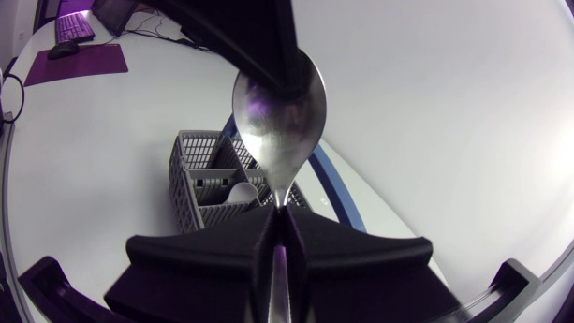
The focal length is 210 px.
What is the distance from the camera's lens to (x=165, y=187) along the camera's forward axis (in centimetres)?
30.6

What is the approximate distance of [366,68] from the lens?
62.5 cm

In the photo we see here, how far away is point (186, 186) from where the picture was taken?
222mm

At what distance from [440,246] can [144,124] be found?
979 mm

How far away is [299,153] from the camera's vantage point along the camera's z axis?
104 millimetres

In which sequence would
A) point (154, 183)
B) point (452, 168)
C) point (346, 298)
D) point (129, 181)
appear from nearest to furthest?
point (346, 298) → point (129, 181) → point (154, 183) → point (452, 168)

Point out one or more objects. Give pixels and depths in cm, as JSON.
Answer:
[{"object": "basket", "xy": [203, 176], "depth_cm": 24.8}, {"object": "steel spoon", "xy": [276, 124], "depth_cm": 10.3}]

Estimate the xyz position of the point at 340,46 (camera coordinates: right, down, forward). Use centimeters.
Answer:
(18.9, -40.0, 65.1)

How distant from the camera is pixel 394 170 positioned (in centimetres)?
65.4

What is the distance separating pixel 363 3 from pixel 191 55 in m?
0.688

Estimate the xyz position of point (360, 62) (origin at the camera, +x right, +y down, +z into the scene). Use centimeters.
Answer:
(25.0, -33.0, 62.9)

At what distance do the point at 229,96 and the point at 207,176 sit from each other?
450mm

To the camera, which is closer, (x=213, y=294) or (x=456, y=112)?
(x=213, y=294)

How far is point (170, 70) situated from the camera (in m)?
0.564

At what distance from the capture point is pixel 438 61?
0.480 m

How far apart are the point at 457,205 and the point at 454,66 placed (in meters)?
0.454

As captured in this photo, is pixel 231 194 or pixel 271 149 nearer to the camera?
pixel 271 149

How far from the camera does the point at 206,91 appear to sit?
23.05 inches
